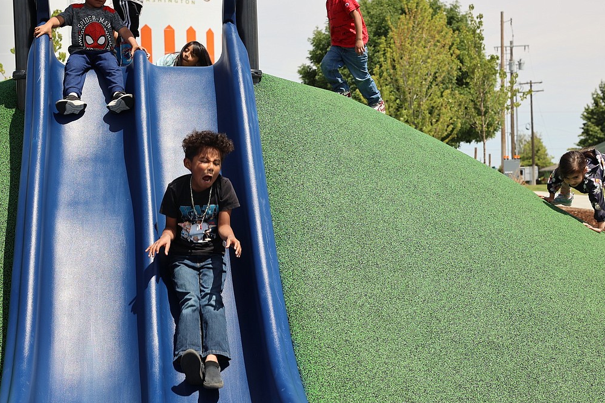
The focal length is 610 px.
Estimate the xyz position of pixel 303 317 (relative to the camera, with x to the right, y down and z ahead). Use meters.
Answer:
(0.01, 0.86, 4.55)

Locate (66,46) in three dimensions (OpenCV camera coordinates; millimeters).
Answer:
(-6304, -4125, 16317)

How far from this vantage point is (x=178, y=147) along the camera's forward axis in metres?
5.33

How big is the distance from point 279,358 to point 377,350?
823 mm

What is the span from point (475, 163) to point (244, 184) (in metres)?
4.02

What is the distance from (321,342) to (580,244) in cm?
363

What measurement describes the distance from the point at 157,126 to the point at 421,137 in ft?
12.1

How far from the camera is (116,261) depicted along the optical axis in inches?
182

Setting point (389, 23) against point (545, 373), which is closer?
point (545, 373)

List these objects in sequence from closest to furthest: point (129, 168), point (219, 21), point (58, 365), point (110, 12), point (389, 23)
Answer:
point (58, 365)
point (129, 168)
point (110, 12)
point (219, 21)
point (389, 23)

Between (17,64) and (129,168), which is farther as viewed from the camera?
(17,64)

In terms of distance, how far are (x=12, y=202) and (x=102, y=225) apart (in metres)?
1.03

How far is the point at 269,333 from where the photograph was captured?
4.05 meters

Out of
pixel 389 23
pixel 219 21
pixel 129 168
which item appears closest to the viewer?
pixel 129 168

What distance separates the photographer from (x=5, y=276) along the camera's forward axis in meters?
4.62

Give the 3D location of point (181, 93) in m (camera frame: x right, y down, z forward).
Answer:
(-1.17, -1.04, 5.91)

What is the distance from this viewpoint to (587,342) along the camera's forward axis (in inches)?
191

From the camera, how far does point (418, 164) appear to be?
22.5 ft

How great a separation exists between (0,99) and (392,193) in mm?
4346

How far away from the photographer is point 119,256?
4651 millimetres

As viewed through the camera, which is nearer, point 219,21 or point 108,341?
point 108,341

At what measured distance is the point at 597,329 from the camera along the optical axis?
504cm

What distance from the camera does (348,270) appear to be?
5.04m
